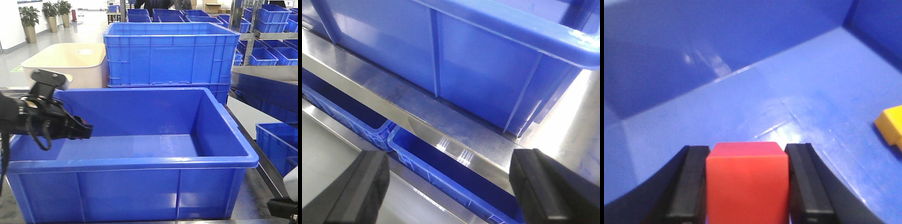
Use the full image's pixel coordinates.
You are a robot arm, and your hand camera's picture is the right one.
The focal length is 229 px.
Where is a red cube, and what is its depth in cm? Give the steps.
Pixel: (746, 179)
Edges: (706, 182), (788, 182)
Size in pixels = 788 − 706 = 82 px
Physical size ≈ 3.3 cm
Depth = focal length × physical size ÷ size in pixels = 229 × 3.3 ÷ 82 = 9.2 cm
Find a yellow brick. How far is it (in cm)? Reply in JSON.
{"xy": [891, 125], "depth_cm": 26.6}
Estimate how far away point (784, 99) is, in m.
0.333
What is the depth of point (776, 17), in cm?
32.6
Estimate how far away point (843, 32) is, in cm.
40.6
